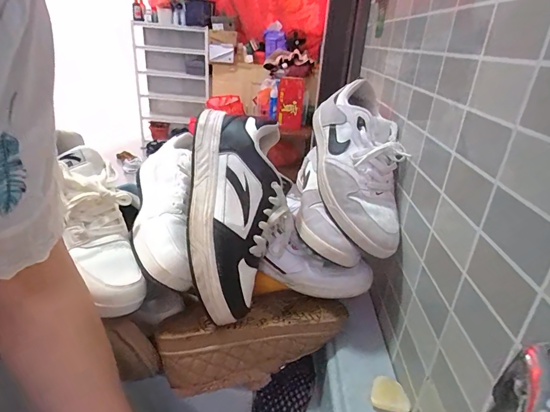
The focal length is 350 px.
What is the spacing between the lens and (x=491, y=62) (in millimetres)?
279

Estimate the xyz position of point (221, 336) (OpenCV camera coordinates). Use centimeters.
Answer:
(-6.6, 16.2, 43.4)

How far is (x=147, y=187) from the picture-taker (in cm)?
54.1

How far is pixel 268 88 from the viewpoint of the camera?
2606 millimetres

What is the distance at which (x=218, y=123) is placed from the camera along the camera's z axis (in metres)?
0.46

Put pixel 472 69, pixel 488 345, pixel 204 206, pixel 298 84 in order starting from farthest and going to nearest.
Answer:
pixel 298 84 > pixel 204 206 > pixel 472 69 > pixel 488 345

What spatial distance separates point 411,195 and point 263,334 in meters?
0.25

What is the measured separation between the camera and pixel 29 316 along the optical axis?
305 millimetres

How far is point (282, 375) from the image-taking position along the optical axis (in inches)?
19.39

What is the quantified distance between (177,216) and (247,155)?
0.405 feet

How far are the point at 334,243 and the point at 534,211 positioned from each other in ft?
0.77

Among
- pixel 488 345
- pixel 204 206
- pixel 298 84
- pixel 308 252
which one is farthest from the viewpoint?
pixel 298 84

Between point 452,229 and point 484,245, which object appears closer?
point 484,245

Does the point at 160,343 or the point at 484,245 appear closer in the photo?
the point at 484,245

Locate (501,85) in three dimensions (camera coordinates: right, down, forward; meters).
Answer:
(0.170, -0.090, 0.263)

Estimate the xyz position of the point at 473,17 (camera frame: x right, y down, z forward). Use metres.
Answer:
(0.173, -0.165, 0.306)

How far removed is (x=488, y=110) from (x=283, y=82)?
2.36 metres

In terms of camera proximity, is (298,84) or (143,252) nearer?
(143,252)

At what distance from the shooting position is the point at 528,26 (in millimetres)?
236

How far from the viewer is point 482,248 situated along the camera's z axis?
0.27 m

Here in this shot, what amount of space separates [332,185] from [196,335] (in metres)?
0.25

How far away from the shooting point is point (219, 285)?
404 mm

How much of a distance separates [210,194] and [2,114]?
228mm
